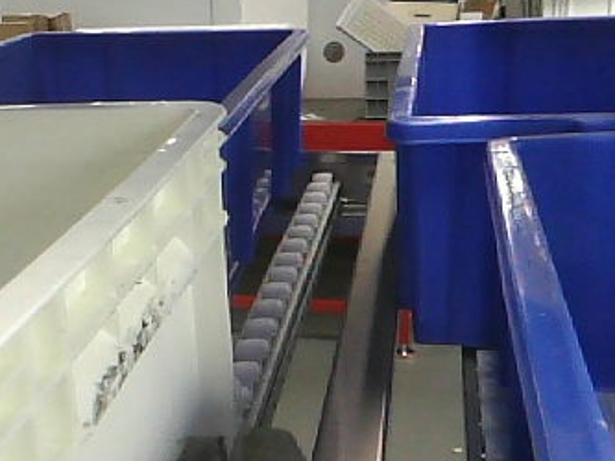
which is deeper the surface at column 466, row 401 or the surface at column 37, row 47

The surface at column 37, row 47 is more distant.

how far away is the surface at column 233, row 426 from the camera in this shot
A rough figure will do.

Roughly 17 inches from the viewpoint.

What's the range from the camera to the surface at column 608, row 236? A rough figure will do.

23 inches, roughly.

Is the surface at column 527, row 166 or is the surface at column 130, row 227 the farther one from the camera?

The surface at column 527, row 166 is farther.

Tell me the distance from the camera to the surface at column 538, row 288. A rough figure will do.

The depth is 15 inches.

